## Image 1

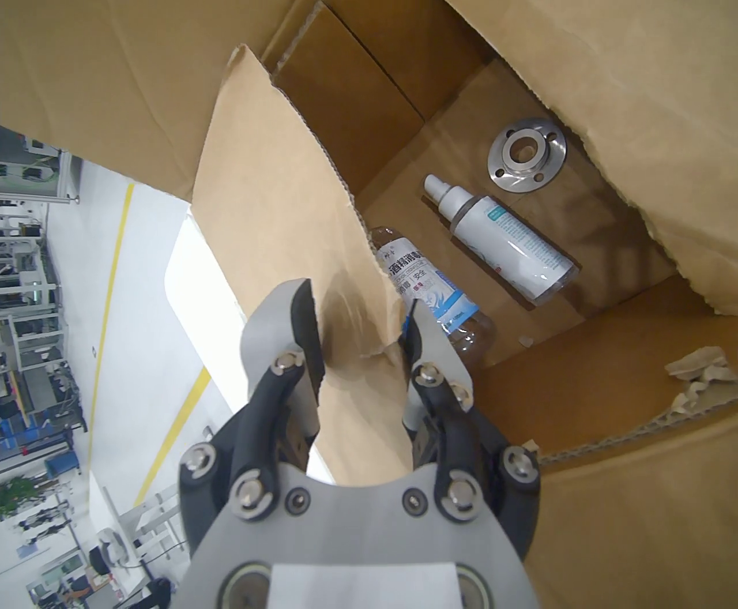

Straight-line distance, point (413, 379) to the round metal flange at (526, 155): 0.8 ft.
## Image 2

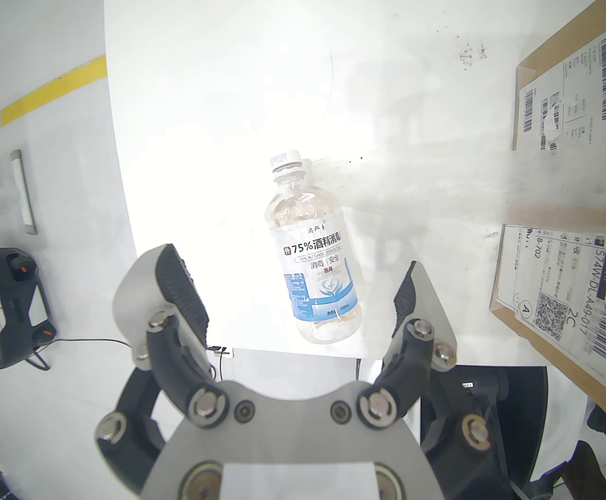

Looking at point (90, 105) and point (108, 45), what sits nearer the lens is point (108, 45).
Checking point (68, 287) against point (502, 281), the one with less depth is point (502, 281).
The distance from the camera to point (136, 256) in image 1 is 6.5 ft.
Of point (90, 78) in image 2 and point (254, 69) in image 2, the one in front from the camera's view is point (254, 69) in image 2.
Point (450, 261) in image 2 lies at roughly 0.7 ft from the camera.
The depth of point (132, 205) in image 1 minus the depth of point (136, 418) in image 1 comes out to -2.1 ft.
